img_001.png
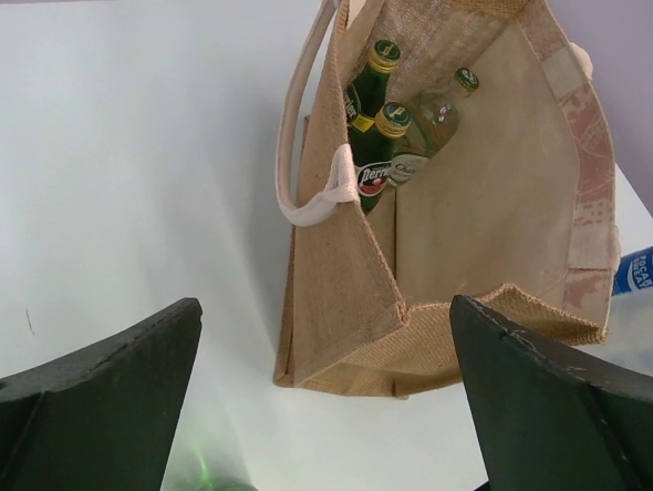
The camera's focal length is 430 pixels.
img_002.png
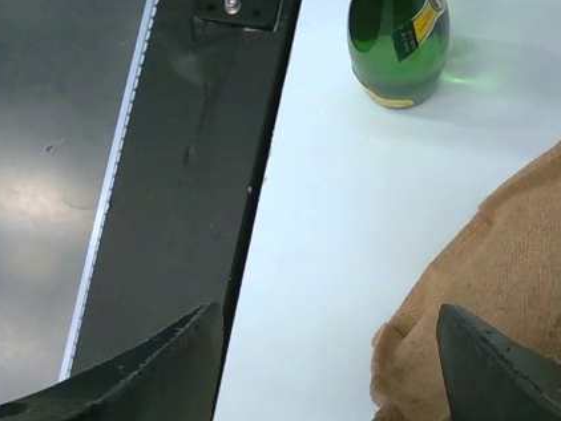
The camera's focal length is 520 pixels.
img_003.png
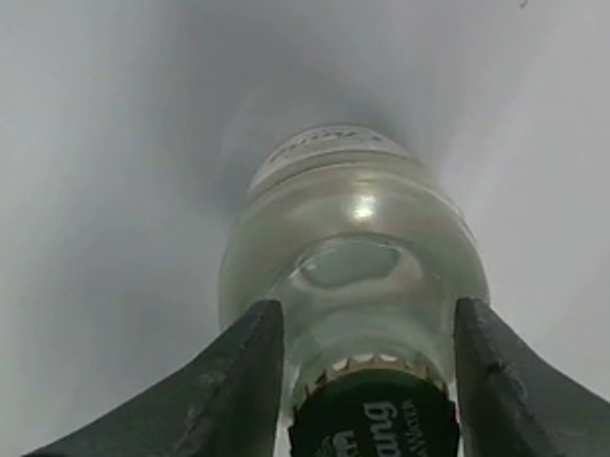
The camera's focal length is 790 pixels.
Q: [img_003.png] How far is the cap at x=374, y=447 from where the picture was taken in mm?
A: 123
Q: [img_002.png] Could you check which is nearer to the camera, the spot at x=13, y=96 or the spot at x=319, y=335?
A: spot at x=319, y=335
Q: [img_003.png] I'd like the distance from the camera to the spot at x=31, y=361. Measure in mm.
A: 301
